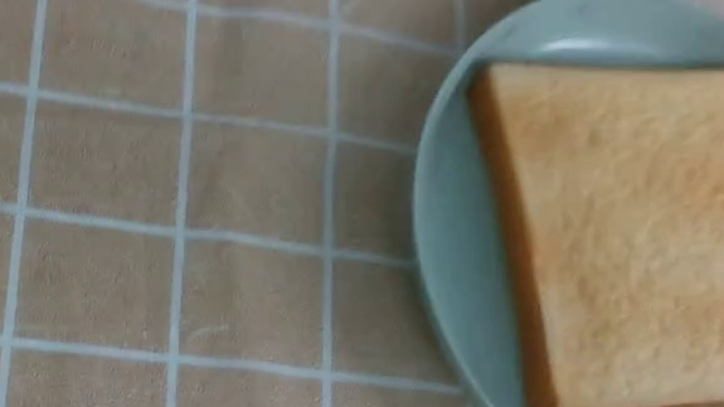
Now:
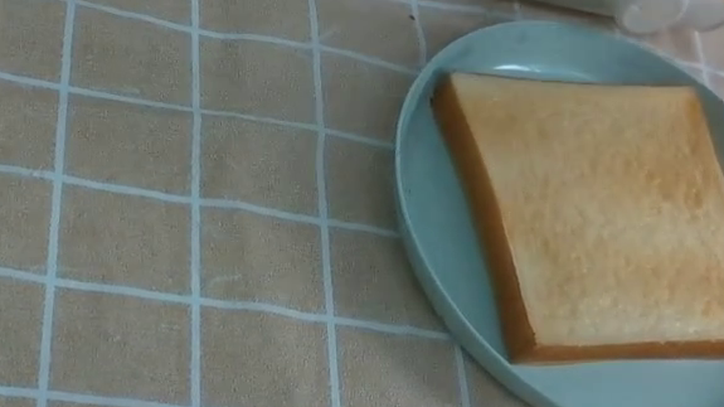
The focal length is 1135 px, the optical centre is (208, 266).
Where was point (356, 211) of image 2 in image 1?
[367, 236]
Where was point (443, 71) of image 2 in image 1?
[484, 59]
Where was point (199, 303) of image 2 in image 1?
[177, 361]
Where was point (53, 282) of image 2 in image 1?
[10, 344]
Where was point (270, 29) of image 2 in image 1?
[282, 3]
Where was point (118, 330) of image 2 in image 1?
[83, 399]
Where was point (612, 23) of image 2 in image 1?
out of view
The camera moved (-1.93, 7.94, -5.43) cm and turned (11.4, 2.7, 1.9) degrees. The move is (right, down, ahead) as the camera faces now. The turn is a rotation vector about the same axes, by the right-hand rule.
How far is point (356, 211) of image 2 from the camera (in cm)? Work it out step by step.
In image 1: (367, 236)
Lens distortion: small
Corrected for the turn = (367, 236) rotated by (-11.4, -2.7, -1.9) degrees = (317, 459)
Parallax in y = 459 - 211 = 248 px
Pixels from centre = 459 - 266 = 193 px
Depth = (focal length × move down - pixels from centre × move ahead) / parallax = (1135 × 7.94 - 193 × (-5.43)) / 248 = (9011.9 - (-1047.99)) / 248 = 10059.89 / 248 = 40.6 cm
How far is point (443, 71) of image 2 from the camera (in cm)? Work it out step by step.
In image 1: (484, 59)
Lens distortion: small
Corrected for the turn = (484, 59) rotated by (-11.4, -2.7, -1.9) degrees = (421, 280)
Parallax in y = 280 - 71 = 209 px
Pixels from centre = 280 - 266 = 14 px
Depth = (focal length × move down - pixels from centre × move ahead) / parallax = (1135 × 7.94 - 14 × (-5.43)) / 209 = (9011.9 - (-76.02)) / 209 = 9087.92 / 209 = 43.5 cm
